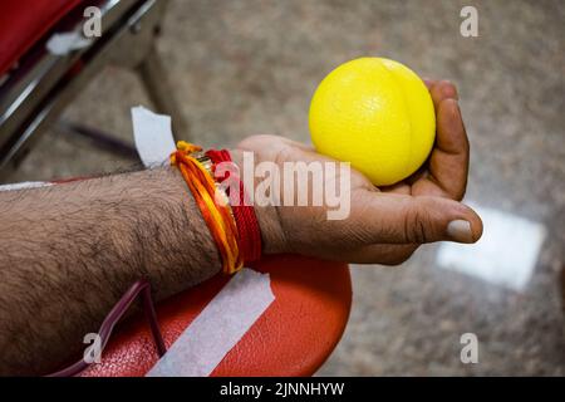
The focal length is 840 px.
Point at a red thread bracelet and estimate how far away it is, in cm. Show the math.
Position in the image: (241, 212)
Endpoints: (219, 151), (258, 259)
Span in pixels = sqrt((258 - 219)^2 + (259 - 151)^2) = 115 px
Real span: about 5.7 cm
Depth = focal length * real span / span in pixels = 840 * 5.7 / 115 = 41.6 cm
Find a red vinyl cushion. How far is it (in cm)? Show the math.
Position in the image: (271, 333)
Endpoints: (83, 373), (349, 303)
Span in pixels = sqrt((349 - 83)^2 + (373 - 303)^2) = 275 px
Real span: about 13.7 cm
Depth = focal length * real span / span in pixels = 840 * 13.7 / 275 = 41.8 cm
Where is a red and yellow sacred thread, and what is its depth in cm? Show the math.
Position in the image: (210, 205)
Endpoints: (180, 141), (239, 269)
Span in pixels = sqrt((239 - 180)^2 + (269 - 141)^2) = 141 px
Real span: about 7.0 cm
Depth = focal length * real span / span in pixels = 840 * 7.0 / 141 = 41.7 cm
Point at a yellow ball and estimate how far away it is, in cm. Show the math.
Position in the image: (374, 118)
Endpoints: (323, 81), (426, 157)
Span in pixels = sqrt((426 - 323)^2 + (157 - 81)^2) = 128 px
Real span: about 6.3 cm
Depth = focal length * real span / span in pixels = 840 * 6.3 / 128 = 41.3 cm
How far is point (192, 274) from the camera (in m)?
0.421
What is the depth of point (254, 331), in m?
0.418
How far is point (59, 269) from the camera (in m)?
0.399
